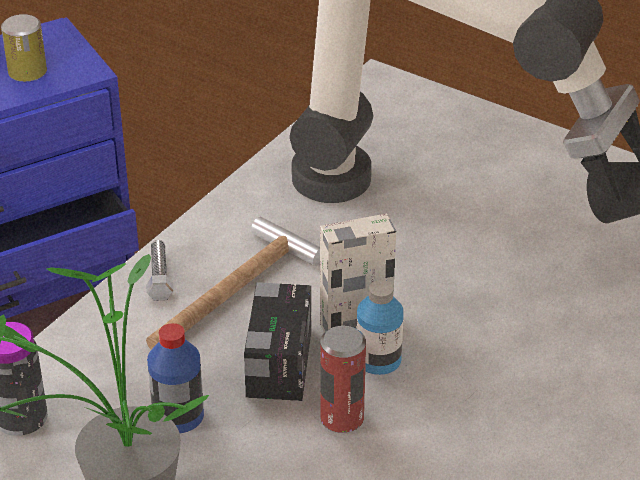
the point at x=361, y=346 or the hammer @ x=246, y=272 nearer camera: the point at x=361, y=346
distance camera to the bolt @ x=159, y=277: 201 centimetres
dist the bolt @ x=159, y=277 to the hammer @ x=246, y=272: 12 centimetres
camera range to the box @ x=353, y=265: 189 centimetres
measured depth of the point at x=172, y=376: 177 centimetres
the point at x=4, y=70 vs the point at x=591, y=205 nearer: the point at x=591, y=205
